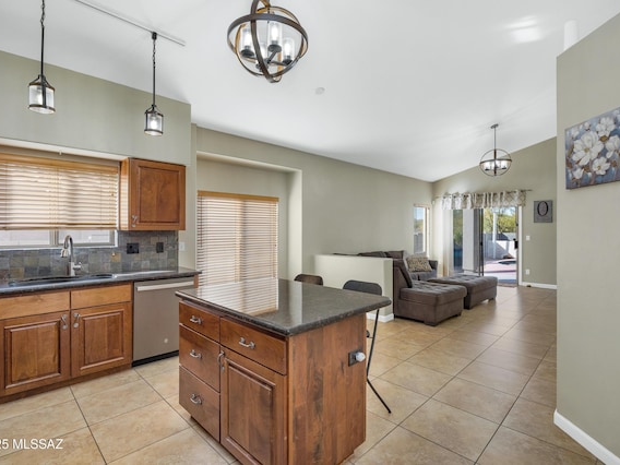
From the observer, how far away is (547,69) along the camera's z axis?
153 inches

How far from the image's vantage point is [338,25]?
2.82 m

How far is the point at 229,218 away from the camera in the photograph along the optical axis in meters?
5.13

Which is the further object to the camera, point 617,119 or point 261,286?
point 261,286

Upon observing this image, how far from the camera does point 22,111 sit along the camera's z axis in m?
2.87

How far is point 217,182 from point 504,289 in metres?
6.60

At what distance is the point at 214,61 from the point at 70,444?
3176mm

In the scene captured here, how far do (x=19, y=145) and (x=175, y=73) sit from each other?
151 cm

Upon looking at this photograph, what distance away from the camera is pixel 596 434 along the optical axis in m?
1.99

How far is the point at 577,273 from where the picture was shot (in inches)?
83.8

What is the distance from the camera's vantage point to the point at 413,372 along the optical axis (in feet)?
10.4

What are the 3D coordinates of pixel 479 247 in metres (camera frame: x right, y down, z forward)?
(4.40, 0.38, 8.54)

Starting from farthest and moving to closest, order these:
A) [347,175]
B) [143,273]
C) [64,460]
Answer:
[347,175] > [143,273] > [64,460]

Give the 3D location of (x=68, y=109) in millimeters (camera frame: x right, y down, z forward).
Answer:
(-2191, -1114, 3091)

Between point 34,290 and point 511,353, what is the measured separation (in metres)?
4.60

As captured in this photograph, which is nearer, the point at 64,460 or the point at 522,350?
the point at 64,460

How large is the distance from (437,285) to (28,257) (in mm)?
5248

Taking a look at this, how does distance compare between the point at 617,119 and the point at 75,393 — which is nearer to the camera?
the point at 617,119

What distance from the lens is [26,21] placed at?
254cm

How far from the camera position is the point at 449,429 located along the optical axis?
7.47 ft

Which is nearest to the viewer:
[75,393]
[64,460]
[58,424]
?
[64,460]

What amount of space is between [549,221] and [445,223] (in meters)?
2.51

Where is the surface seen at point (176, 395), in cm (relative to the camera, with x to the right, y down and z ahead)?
(-110, 134, 278)
